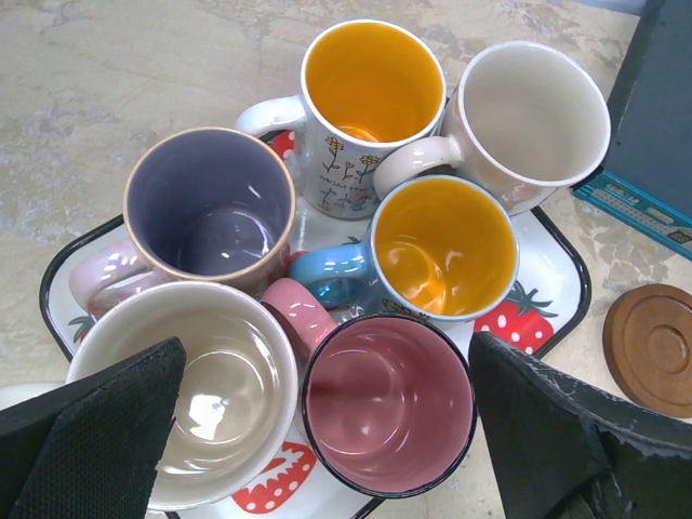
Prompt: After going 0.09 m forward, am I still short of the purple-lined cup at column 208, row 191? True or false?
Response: true

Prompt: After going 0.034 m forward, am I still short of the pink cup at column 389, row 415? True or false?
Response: true

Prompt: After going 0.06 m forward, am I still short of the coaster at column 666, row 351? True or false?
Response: true

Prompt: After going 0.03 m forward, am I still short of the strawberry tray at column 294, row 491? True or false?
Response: false

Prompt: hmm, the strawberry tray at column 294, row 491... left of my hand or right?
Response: left

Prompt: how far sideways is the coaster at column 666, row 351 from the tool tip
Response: right: 10.6 in

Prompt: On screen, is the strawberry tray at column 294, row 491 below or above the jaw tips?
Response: below

